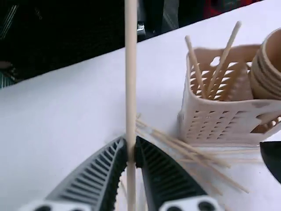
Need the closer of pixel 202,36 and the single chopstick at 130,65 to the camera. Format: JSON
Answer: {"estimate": "single chopstick at 130,65"}
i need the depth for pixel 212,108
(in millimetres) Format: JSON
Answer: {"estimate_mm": 221}
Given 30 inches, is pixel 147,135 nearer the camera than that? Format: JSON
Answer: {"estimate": true}
